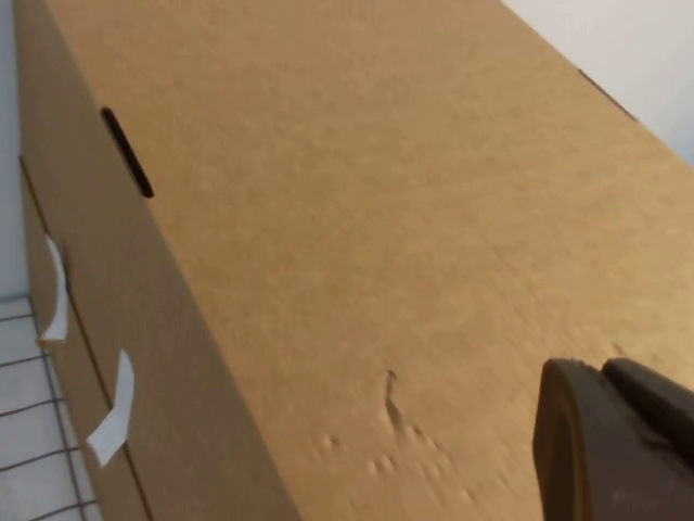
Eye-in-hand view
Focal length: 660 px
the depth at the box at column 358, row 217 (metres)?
0.234
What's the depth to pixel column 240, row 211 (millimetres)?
220
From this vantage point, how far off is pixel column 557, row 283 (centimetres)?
24.1
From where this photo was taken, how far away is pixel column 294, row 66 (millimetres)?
294
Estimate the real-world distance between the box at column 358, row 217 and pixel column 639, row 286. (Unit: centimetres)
11.0
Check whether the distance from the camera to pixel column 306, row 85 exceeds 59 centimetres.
no
